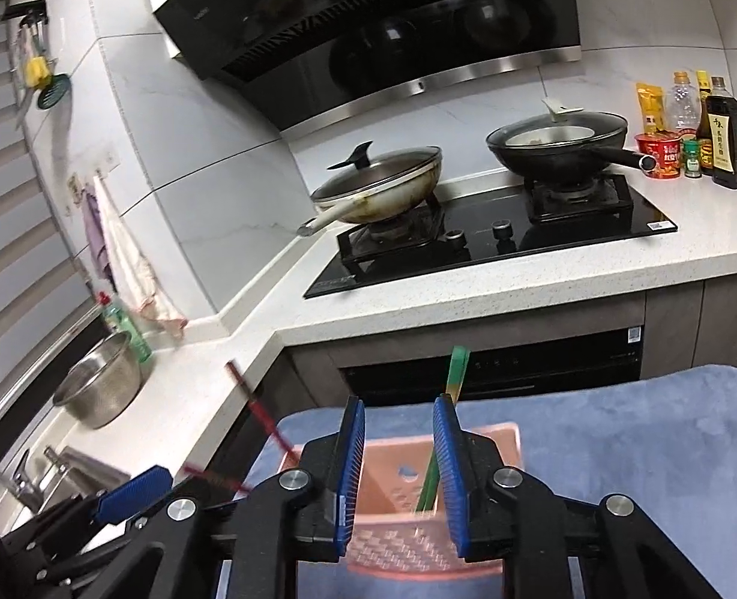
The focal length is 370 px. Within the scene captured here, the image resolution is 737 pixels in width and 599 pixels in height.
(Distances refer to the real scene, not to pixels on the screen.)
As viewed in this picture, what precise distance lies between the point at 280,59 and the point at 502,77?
0.588 meters

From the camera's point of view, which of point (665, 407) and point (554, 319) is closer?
point (665, 407)

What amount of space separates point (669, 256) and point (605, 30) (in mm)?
725

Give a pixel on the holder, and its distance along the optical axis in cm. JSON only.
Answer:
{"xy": [393, 546], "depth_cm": 23.5}

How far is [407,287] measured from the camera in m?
0.660

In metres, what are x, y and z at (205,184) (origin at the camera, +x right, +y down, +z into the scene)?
(-0.380, -0.267, 0.776)

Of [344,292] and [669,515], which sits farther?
[344,292]

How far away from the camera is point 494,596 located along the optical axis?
231mm

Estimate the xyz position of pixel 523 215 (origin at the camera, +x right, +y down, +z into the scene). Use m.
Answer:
(0.331, -0.186, 0.740)

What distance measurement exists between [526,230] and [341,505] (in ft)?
2.290

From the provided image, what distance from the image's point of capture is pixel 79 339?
2.742ft

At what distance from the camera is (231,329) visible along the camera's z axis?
2.549ft

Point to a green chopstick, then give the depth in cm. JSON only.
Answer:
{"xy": [457, 367], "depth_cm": 22.0}

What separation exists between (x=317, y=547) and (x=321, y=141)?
116.9 cm

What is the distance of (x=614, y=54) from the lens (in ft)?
2.241

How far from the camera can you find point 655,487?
0.240m

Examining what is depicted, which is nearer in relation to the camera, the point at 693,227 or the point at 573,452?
the point at 573,452

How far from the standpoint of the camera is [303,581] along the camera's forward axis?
0.307m

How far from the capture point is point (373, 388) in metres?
0.752
